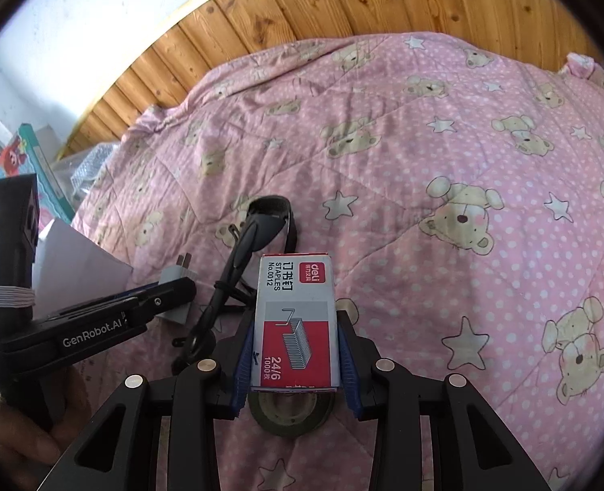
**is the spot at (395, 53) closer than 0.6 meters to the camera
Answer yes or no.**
yes

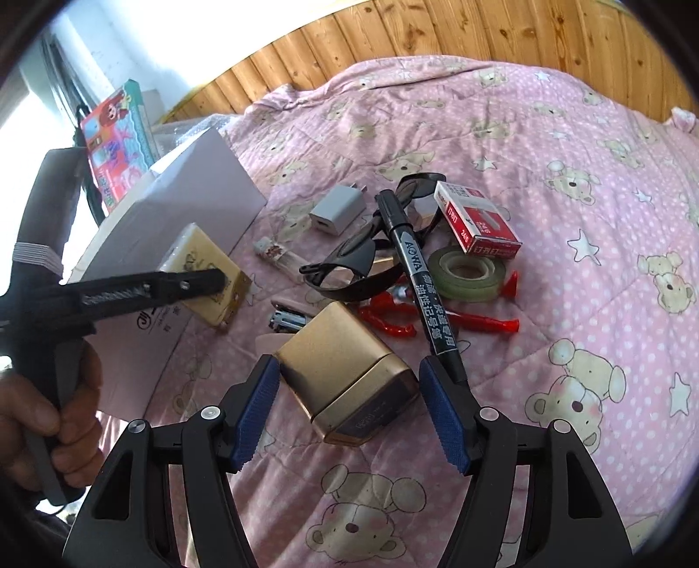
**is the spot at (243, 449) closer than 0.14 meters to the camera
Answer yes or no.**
yes

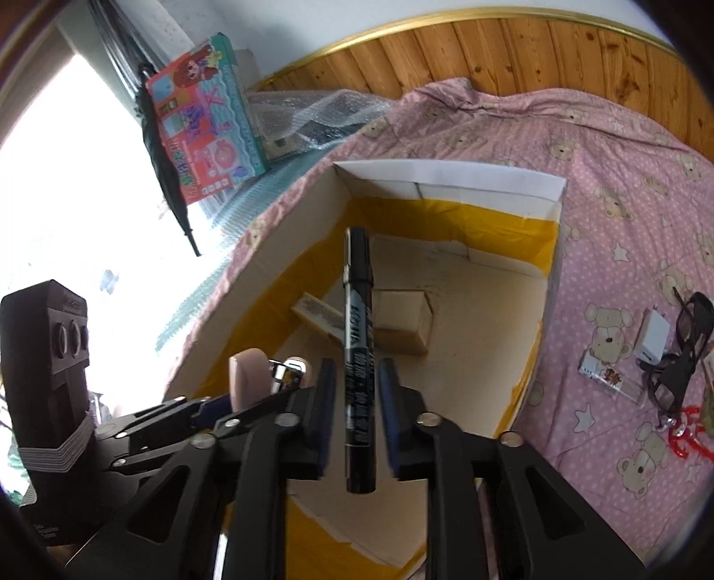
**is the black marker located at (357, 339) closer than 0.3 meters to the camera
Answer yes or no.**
yes

